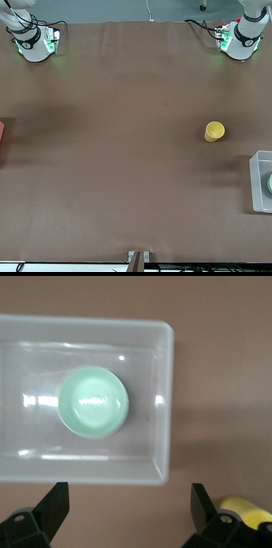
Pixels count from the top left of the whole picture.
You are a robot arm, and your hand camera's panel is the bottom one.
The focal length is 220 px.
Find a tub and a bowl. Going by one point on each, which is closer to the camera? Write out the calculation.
Tub: pixel (164, 406), depth ≈ 34.4 cm
Bowl: pixel (93, 402), depth ≈ 41.3 cm
Depths: 34.4 < 41.3
Answer: tub
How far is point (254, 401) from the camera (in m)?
0.431
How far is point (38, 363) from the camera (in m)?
0.404
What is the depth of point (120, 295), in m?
0.408
